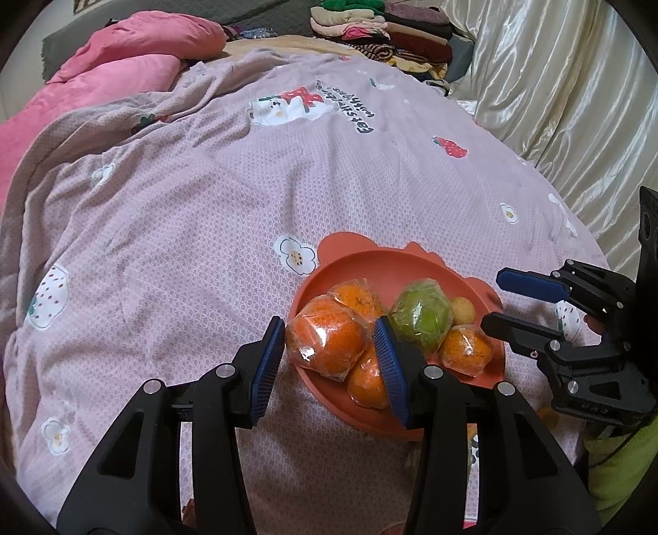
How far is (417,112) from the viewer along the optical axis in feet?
1.301

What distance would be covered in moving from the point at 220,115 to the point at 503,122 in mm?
1430

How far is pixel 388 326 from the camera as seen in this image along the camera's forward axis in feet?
0.350

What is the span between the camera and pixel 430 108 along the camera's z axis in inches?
17.19

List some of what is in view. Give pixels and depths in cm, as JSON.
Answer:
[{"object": "coral bowl", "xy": [395, 264], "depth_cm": 18.7}, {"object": "plastic-wrapped orange", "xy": [327, 344], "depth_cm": 11.1}, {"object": "lilac bedspread", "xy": [206, 206], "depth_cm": 18.9}, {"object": "wrapped green fruit", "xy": [420, 313], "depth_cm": 14.1}]

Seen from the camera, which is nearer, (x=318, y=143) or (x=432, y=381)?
(x=432, y=381)

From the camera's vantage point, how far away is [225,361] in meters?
0.132

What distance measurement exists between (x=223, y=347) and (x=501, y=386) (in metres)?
0.139

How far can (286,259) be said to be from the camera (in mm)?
171

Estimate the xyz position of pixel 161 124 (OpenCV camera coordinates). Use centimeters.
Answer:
(-22.7, -18.8, 24.9)

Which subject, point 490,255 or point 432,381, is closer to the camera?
point 432,381

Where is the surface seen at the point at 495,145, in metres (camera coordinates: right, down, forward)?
(0.342, -0.242, 0.395)

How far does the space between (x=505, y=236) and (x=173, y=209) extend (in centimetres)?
32.9

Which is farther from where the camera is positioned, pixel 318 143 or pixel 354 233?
pixel 318 143

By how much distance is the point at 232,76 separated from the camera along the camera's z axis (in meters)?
0.350

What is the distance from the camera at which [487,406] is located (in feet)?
0.195

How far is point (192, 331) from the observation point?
0.133m

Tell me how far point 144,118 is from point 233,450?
0.369 meters
